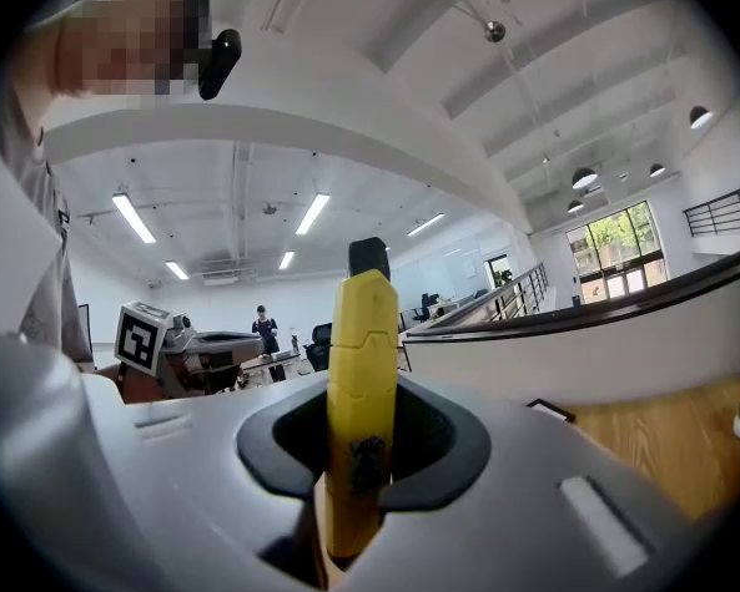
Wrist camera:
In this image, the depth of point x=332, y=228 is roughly 204.0 in.
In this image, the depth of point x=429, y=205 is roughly 195.3 in.
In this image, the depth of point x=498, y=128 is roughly 93.9 in.
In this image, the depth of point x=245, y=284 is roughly 208.8 in.
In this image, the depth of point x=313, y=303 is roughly 247.7 in.
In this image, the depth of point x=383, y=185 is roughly 147.3 in.
